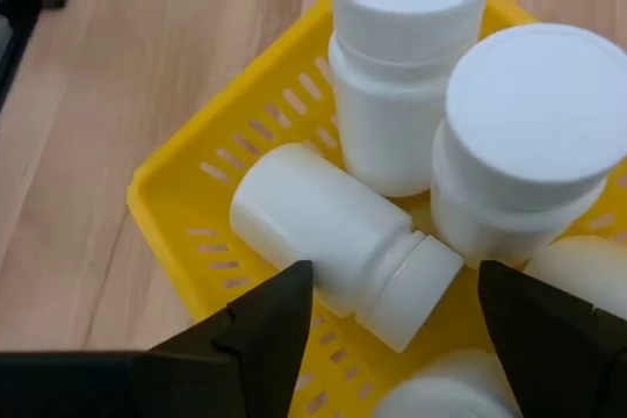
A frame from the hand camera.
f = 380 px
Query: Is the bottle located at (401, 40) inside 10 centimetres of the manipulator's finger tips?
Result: yes
